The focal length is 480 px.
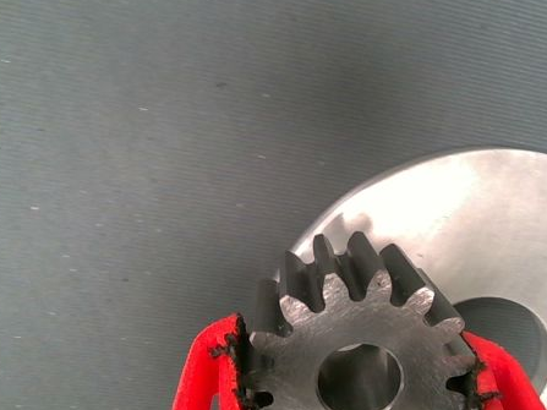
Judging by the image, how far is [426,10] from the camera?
0.121 metres

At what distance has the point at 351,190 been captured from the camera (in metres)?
0.130

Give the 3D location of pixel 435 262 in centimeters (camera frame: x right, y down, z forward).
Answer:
(4.5, 1.6, 12.8)

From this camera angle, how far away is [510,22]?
0.402 feet

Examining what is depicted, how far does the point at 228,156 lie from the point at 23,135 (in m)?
0.051

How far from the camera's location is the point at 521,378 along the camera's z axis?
0.074 m

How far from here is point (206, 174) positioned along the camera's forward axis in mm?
128

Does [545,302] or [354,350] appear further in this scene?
[545,302]

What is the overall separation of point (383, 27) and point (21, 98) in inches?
3.64

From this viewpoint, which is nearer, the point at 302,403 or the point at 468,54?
the point at 302,403

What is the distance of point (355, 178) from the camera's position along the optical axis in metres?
0.130

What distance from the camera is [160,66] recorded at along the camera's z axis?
12.2 centimetres

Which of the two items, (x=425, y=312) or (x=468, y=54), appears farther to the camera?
(x=468, y=54)

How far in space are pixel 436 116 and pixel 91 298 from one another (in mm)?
107

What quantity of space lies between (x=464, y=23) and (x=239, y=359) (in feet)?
0.331

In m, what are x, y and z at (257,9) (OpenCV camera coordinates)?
(-0.004, -0.048, 0.120)

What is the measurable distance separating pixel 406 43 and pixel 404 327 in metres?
0.077

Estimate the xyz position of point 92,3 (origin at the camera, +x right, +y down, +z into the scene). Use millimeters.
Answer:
(-43, -48, 118)

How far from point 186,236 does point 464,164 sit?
0.251ft

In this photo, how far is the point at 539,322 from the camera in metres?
0.136

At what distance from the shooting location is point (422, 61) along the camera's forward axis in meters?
0.124
